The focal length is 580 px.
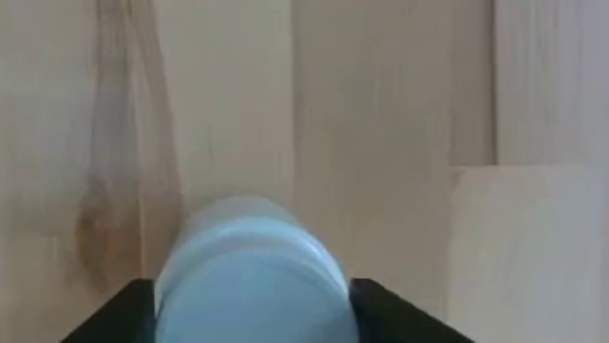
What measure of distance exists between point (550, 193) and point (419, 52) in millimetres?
54

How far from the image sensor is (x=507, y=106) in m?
0.174

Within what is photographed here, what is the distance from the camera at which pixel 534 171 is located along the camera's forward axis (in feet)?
0.576

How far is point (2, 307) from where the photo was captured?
0.517 feet

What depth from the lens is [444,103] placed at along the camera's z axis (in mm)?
172

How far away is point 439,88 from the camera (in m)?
0.171

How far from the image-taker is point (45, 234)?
15.9 cm

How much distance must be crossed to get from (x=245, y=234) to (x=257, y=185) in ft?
0.216

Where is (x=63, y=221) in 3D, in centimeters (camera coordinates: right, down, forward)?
(-6.9, 1.4, 15.9)

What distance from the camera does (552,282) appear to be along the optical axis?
0.178 meters

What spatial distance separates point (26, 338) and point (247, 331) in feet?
0.326

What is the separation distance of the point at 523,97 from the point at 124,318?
0.133 metres

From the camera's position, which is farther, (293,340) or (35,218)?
(35,218)

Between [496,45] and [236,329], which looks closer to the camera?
[236,329]

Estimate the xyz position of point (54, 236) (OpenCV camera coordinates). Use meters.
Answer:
(-0.072, 0.018, 0.159)

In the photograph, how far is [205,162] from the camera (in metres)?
0.164

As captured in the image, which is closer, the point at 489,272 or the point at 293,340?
the point at 293,340
